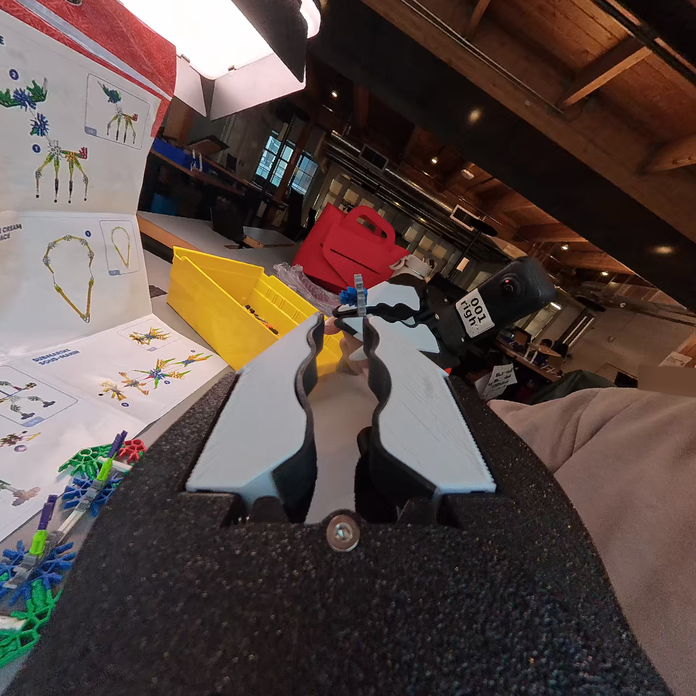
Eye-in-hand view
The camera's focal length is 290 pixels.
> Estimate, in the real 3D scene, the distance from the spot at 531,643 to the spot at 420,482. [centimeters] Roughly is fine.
About 3 cm.
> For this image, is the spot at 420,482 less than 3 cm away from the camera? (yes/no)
No.
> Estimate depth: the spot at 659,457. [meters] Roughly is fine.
About 0.27 m.
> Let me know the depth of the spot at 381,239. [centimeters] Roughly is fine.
About 98 cm.
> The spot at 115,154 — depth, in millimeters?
About 338 mm.
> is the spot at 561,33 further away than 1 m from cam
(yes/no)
Yes.
